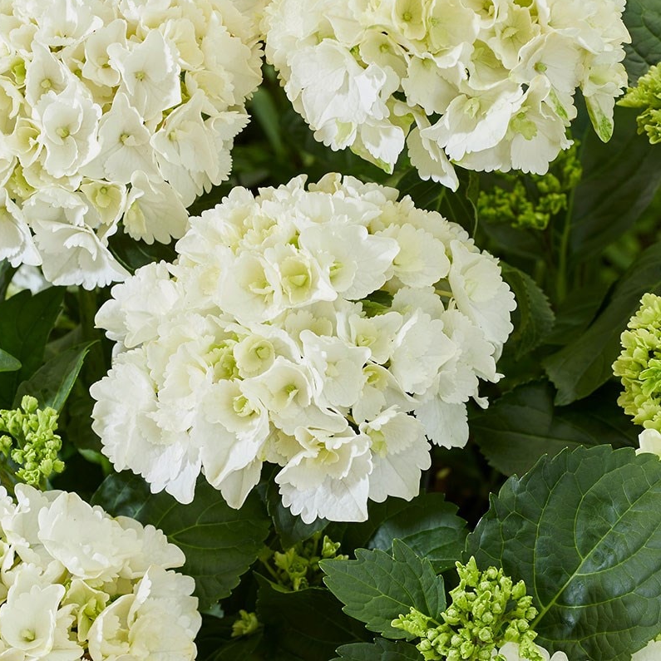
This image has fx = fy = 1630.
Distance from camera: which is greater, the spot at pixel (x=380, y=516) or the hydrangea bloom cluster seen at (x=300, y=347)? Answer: The spot at pixel (x=380, y=516).
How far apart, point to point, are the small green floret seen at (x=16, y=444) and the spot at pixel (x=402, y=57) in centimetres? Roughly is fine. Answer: About 22 centimeters.
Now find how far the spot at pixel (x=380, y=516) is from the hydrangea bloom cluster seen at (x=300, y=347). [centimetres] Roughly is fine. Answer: About 12 centimeters.
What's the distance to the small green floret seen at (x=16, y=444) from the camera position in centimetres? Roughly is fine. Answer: About 66 centimeters.
